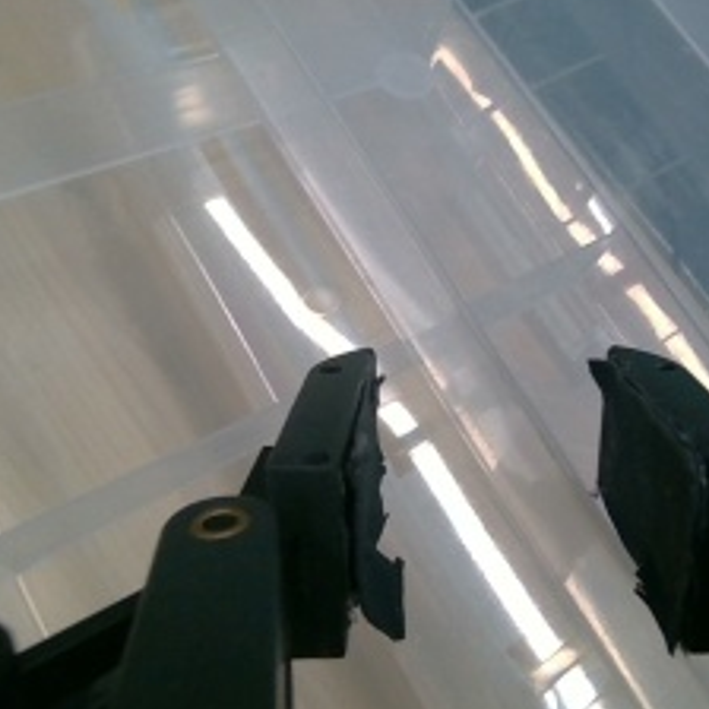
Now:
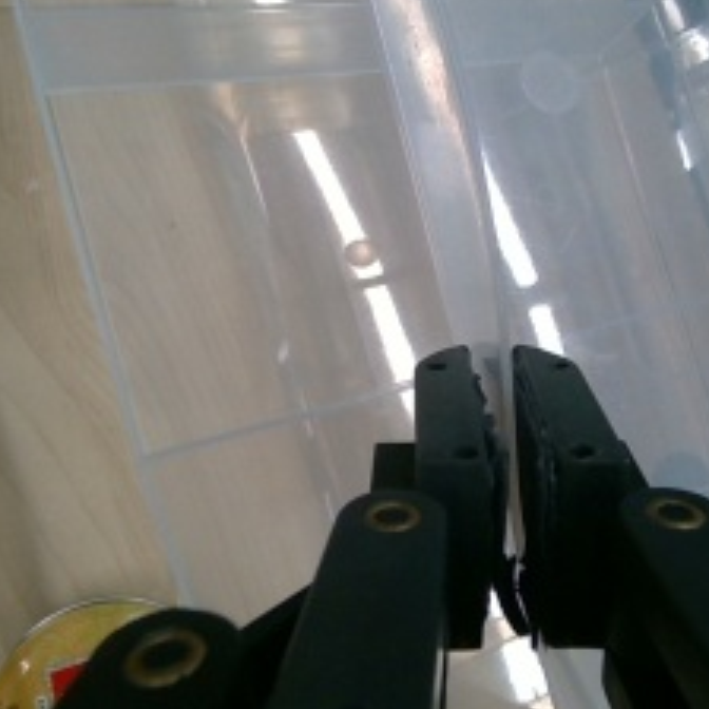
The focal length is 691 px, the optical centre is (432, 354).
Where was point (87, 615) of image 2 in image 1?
out of view
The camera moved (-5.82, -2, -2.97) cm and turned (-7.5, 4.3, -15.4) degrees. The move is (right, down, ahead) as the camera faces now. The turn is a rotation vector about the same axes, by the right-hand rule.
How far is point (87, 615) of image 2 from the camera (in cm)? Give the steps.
Same point in image 1: out of view, so can't triangulate
Depth by eye ~ 22.4 cm
